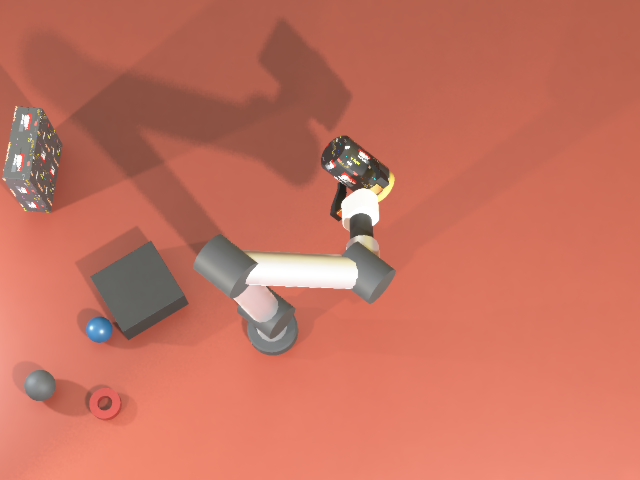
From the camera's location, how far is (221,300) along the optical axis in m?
3.675

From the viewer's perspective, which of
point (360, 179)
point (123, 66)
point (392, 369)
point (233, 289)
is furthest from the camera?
point (123, 66)

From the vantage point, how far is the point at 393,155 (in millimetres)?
3756

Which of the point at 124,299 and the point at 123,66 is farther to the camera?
the point at 123,66

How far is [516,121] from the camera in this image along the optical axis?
3.763 meters

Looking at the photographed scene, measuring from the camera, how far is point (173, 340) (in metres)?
3.653

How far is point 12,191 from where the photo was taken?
365.7cm

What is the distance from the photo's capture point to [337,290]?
3.664 metres

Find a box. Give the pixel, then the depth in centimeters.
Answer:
(139, 290), 362.3 centimeters

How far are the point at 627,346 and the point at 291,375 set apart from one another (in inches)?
28.04

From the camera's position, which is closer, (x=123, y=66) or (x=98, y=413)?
(x=98, y=413)

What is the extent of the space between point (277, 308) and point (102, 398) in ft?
1.505

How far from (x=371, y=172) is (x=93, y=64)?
0.838 metres

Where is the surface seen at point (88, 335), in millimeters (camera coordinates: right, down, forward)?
(-495, 204, 3628)

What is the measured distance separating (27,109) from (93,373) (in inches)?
22.91

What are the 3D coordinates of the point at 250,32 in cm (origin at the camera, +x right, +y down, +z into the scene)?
(-15.9, -47.4, 387.8)

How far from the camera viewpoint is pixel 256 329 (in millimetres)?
3611

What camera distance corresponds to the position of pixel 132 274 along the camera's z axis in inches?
143.15
